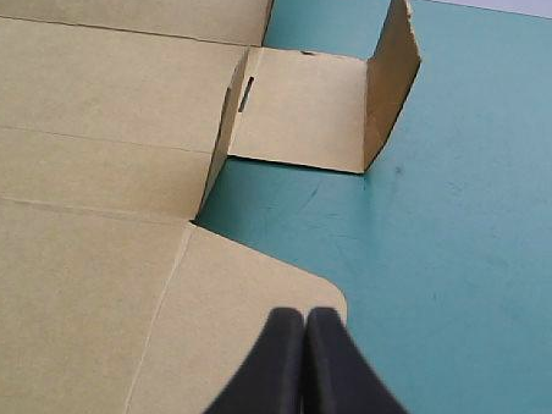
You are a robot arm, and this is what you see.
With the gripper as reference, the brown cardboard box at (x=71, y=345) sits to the left.
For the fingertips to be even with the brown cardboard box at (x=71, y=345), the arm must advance 15.8 centimetres.
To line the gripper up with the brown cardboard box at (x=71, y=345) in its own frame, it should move 11.6 centimetres to the left and 10.9 centimetres down.
